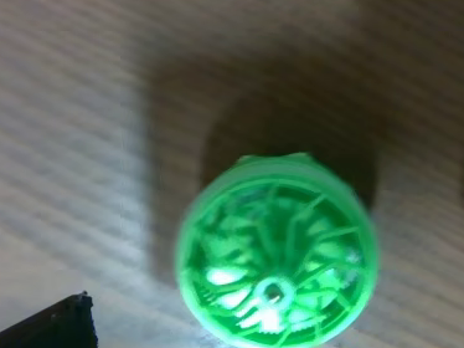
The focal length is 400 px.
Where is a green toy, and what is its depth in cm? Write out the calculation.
Position in the image: (277, 247)
Edge pixels: (206, 327), (348, 186)
Apparent span = √((348 - 206)² + (327 - 186)²) = 200 px
Physical span ≈ 5.1 cm
Distance = focal length × physical span / apparent span = 400 × 5.1 / 200 = 10.2 cm
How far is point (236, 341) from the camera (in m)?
0.105
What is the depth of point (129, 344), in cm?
13.6
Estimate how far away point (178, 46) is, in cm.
11.2
